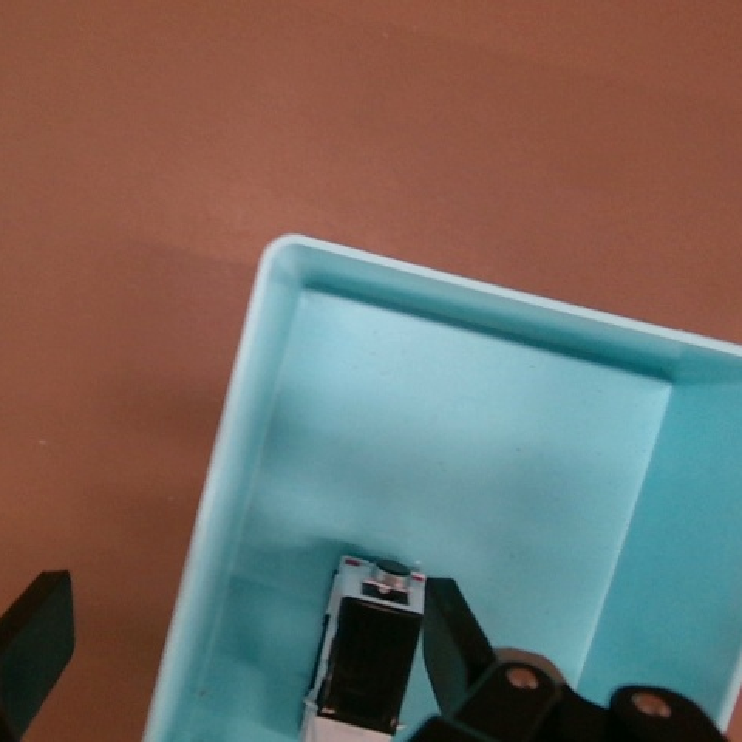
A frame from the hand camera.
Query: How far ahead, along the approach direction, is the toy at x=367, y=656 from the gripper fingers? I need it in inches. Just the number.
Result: 5.3
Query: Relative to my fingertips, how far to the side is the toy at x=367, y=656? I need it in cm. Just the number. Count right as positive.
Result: 5.1
